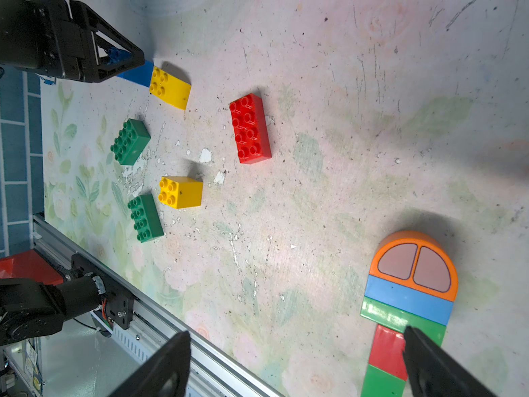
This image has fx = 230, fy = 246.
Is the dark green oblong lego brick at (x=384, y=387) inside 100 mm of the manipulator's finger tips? no
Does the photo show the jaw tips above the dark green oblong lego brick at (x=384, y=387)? yes
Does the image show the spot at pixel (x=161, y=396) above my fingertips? no
